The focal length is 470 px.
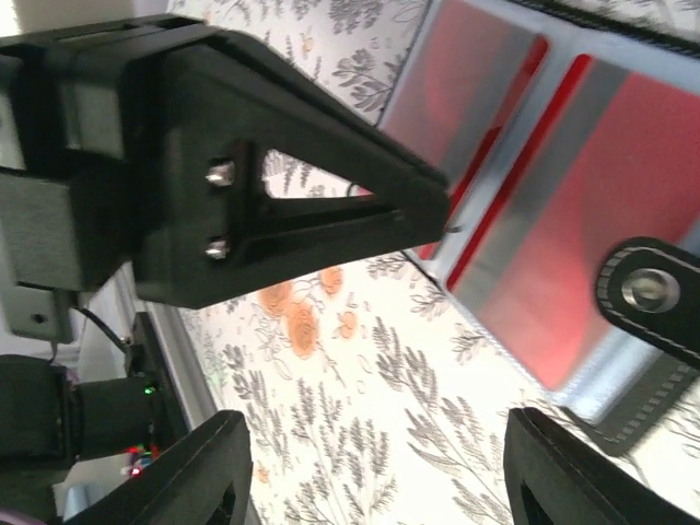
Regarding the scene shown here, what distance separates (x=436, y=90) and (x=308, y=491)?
20.9cm

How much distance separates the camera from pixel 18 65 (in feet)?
0.27

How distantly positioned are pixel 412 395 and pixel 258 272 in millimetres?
96

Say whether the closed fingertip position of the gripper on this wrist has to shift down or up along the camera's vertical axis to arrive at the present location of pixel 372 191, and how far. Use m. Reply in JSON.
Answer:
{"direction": "up", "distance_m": 0.054}

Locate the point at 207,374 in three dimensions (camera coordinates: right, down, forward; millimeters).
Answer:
(-108, 85, 362)

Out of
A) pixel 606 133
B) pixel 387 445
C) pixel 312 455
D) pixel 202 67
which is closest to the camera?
pixel 202 67

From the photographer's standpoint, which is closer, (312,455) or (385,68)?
(385,68)

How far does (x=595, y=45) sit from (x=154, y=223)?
5.12 inches

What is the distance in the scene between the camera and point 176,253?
0.403 feet

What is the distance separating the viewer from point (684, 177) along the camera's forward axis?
0.11 m

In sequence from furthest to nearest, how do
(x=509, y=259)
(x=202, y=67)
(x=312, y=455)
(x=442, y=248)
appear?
1. (x=312, y=455)
2. (x=442, y=248)
3. (x=509, y=259)
4. (x=202, y=67)

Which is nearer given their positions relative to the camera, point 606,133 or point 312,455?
point 606,133

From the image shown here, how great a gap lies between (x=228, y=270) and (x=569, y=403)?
10.4cm

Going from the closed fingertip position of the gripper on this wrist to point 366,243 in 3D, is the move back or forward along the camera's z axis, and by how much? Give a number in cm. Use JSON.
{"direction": "forward", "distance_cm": 4.1}

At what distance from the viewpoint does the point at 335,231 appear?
138 mm

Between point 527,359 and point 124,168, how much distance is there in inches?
4.82

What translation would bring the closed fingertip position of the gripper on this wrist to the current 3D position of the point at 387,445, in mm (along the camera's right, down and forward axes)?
(10, 46, 110)

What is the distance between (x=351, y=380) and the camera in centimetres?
22.7

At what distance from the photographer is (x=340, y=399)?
0.762ft

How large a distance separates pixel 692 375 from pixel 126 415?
39.2 centimetres

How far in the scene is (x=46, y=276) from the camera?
3.94 inches

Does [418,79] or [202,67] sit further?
[418,79]

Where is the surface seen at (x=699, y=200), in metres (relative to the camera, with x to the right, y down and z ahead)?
(0.084, -0.015, 0.108)

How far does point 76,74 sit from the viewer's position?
0.09 metres

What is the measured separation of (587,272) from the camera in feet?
0.42

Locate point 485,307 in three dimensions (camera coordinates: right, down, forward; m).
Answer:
(0.045, 0.015, 0.155)

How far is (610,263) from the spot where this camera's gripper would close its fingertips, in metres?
0.07
